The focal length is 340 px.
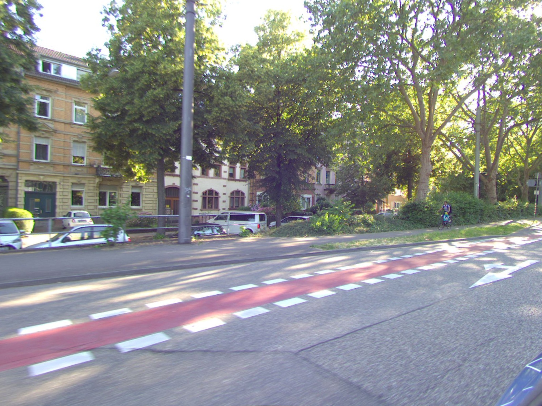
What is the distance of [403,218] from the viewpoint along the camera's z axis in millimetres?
19336

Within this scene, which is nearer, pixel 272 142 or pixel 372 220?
pixel 372 220

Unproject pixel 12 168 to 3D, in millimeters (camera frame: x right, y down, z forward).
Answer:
(-20083, -2540, 25882)

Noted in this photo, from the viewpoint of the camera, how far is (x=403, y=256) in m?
9.68

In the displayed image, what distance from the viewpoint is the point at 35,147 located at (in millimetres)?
27017

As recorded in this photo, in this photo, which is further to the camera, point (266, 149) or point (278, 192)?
point (278, 192)

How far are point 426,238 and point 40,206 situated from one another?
28620 mm

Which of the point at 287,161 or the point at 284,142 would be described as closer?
the point at 284,142

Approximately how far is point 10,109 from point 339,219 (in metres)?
15.4

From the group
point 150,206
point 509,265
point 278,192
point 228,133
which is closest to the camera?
point 509,265

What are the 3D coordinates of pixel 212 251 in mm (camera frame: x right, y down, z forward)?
(-1640, 1307, 9356)

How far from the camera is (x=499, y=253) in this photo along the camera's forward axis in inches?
406

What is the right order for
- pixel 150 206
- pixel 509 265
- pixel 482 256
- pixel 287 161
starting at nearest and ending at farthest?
pixel 509 265 → pixel 482 256 → pixel 287 161 → pixel 150 206

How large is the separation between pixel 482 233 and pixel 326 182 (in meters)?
36.2

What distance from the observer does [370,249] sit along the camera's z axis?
11090mm

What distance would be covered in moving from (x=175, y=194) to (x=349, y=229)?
24.1 m

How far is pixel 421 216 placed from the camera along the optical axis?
19233mm

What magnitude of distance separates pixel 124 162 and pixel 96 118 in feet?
18.0

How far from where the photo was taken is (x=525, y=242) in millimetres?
13245

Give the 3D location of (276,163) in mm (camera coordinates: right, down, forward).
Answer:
(438, -3127, 27510)

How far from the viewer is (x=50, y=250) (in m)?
9.00

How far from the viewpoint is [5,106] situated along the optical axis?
1490 centimetres

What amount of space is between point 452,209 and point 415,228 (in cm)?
264
